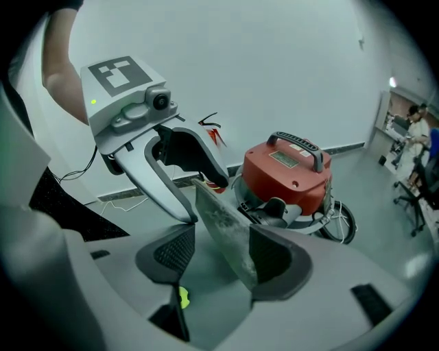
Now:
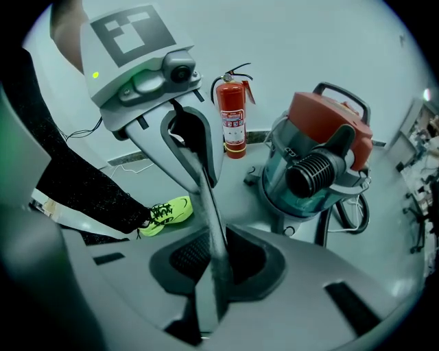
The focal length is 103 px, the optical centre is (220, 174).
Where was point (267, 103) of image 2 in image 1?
[239, 141]
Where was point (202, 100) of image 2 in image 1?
moved
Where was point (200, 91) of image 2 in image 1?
moved
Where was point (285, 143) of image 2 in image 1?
[242, 195]
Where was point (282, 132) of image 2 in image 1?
[240, 185]
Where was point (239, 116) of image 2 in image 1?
hidden
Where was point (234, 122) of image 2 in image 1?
hidden
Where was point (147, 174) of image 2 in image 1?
[137, 212]
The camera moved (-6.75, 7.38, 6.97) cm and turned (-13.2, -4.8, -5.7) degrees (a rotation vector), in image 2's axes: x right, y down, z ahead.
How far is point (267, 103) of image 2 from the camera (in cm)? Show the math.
Same point in image 1: (239, 141)
Lens distortion: too large to triangulate
Estimated depth ~ 48.0 cm
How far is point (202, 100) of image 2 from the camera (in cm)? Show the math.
Same point in image 1: it moved, so can't triangulate
Estimated depth ~ 10.2 cm
